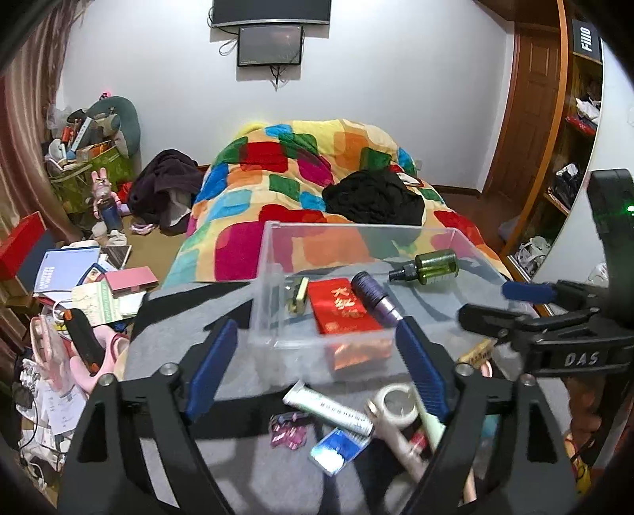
1. Estimate depth: the point at (204,400). Round it. Reply in plain English.
It's roughly 6 cm from the lens.
2. Depth estimate for the point at (351,139), please. Round it. Reply in plain English.
Estimated at 82 cm.
3. Find the depth of the point at (241,375). Round it. Reply in plain English.
That's 19 cm.
4. Tell me the distance from the camera to the point at (441,258). Round it. Reply in plain English.
28 cm from the camera.
5. Estimate the distance between the camera and the point at (167,87). Round it. Reply in plain English.
108 cm.
